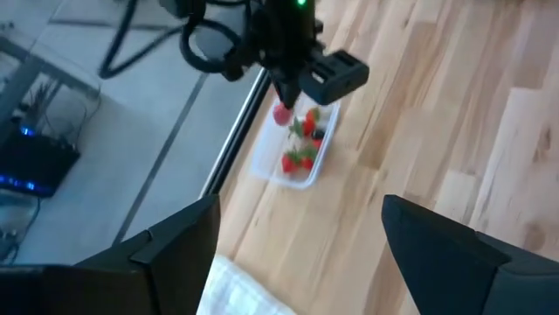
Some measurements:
Point (115, 124) is farther from the camera than point (236, 163) by 182.6 centimetres.
The black frame rail at pixel (231, 141) lies at roughly 57.7 centimetres from the camera.
The range from the camera to point (406, 14) is 53.9 centimetres.
The distance from point (406, 14) to point (114, 171) is 225.3 centimetres.
The range offset of point (114, 171) beyond point (494, 94) is 174.1 centimetres.
The straight-line distance between the black frame rail at pixel (231, 141) and point (452, 148) is 39.0 centimetres.
Seen from the camera, point (240, 157) lies at a depth of 57.0 centimetres.
Point (452, 148) sits 41.5 centimetres from the camera.
